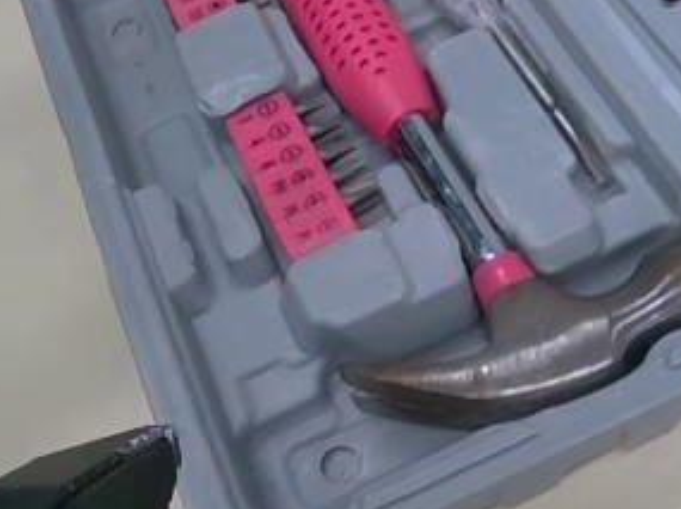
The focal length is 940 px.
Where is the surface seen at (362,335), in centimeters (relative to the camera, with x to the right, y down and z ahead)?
(0.4, 1.6, 19.0)

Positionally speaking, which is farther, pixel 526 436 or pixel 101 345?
pixel 101 345

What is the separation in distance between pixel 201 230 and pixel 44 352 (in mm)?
45

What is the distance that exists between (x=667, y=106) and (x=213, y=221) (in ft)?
0.33

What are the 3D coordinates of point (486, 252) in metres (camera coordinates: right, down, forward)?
(0.030, 0.000, 0.194)

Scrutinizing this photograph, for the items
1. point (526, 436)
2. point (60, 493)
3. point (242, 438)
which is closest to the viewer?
point (60, 493)

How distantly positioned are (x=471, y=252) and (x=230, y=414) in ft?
0.19

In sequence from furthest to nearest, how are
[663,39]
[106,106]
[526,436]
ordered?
[106,106]
[663,39]
[526,436]

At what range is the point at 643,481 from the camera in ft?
0.55

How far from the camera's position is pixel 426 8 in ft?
0.80

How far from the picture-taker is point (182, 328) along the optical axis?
7.88 inches

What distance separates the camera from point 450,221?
0.20m

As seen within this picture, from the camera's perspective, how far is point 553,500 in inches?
6.69

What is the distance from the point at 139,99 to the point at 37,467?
0.17 metres

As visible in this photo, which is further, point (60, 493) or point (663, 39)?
point (663, 39)

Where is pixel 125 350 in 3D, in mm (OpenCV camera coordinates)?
(-47, 22, 214)

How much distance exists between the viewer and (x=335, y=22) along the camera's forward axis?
234 mm

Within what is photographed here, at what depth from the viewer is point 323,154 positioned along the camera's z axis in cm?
21.8

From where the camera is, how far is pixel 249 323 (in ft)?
0.66

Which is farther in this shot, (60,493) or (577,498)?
(577,498)

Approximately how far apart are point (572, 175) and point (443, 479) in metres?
0.07

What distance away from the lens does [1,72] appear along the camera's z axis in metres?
0.28

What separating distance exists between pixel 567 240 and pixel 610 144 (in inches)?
1.00
